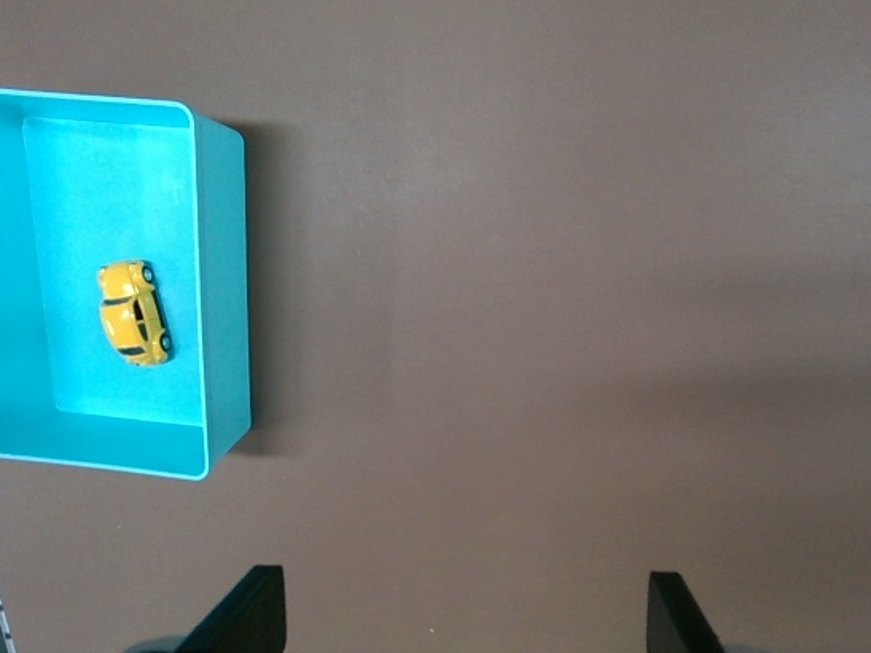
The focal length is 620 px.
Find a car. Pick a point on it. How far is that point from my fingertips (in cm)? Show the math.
Where the fingertips would meet: pixel (467, 606), depth ≈ 16.4 cm
Car: pixel (134, 312), depth ≈ 59.4 cm
Ahead = object depth − fingertip depth = 59.4 − 16.4 = 43.0 cm
Right of the fingertips ≈ -35.0 cm
Down from the fingertips ≈ -12.1 cm
Total distance = √(ahead² + right² + down²) = √(43.0² + (-35.0)² + (-12.1)²) = 56.7 cm
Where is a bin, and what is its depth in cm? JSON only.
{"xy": [225, 289], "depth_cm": 56.1}
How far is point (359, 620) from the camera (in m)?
0.700
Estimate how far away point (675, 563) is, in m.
0.648
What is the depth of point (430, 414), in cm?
63.0
